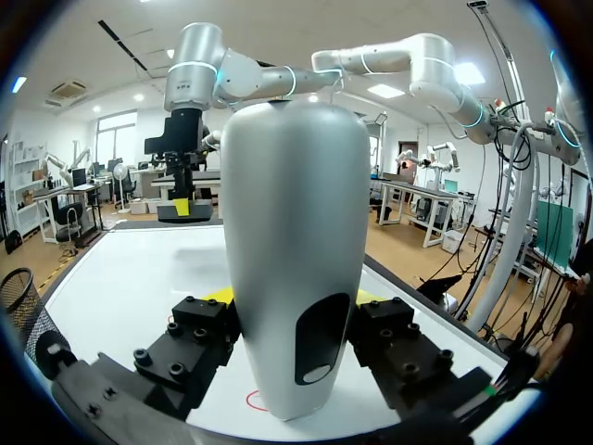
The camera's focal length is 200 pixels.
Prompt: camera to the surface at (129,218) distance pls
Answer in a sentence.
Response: The surface at (129,218) sits 253.3 centimeters from the camera.

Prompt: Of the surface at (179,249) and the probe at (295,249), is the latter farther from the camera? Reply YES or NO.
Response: NO

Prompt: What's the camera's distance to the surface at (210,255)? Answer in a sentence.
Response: The range from the camera to the surface at (210,255) is 33.9 centimeters.

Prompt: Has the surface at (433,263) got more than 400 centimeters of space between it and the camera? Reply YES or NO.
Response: NO

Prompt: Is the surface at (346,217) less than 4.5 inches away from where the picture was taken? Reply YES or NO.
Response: YES

